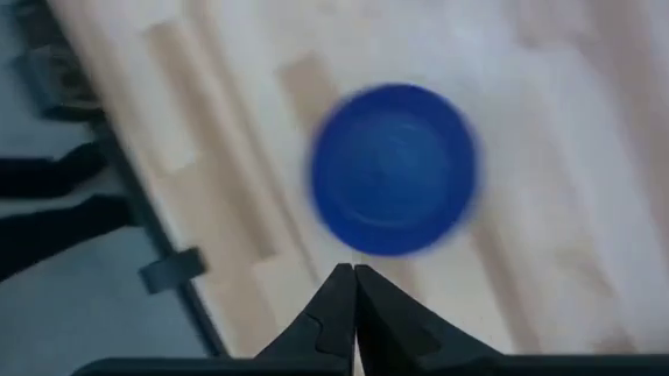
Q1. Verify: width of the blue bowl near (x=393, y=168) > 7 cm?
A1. yes

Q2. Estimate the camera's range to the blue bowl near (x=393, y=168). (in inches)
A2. 11.6 in

